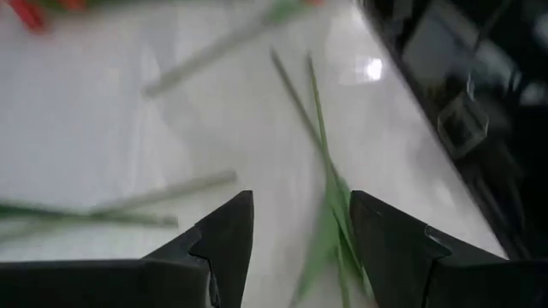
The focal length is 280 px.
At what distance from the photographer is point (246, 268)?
93mm

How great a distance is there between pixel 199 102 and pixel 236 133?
0.055 m

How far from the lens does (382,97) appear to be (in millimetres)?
317

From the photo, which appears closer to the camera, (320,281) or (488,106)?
(320,281)

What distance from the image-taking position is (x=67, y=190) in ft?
0.703

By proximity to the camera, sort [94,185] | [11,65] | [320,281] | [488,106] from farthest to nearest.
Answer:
[11,65], [488,106], [94,185], [320,281]

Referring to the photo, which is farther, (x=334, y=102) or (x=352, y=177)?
(x=334, y=102)

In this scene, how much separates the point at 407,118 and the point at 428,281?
0.274 meters

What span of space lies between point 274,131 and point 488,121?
19.0cm

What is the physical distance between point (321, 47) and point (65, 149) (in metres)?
0.303

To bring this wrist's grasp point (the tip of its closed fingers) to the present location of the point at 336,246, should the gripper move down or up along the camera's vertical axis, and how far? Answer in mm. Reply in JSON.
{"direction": "down", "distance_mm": 47}

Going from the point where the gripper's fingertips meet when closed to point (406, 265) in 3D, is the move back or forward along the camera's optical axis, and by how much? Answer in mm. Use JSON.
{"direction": "back", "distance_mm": 42}

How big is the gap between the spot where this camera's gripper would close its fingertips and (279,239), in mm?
111

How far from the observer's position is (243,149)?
0.255 metres

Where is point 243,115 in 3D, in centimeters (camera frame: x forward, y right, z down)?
(27.9, -3.3, -4.2)

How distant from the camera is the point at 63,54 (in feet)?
0.989

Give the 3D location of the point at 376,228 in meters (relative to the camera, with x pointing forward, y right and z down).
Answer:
(0.083, 0.030, 0.021)

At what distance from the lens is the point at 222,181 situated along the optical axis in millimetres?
233

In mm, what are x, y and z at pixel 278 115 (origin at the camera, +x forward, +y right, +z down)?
(283, 2, -42)

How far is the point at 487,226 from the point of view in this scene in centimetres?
23.6

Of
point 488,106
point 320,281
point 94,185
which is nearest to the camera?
point 320,281

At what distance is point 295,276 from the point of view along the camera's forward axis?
0.197m

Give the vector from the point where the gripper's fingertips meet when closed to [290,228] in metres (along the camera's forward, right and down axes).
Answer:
(0.108, 0.001, 0.037)

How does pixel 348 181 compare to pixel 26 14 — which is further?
pixel 26 14

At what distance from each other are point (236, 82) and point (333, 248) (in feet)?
0.657

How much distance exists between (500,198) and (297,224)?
0.615 ft

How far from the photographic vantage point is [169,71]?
304 mm
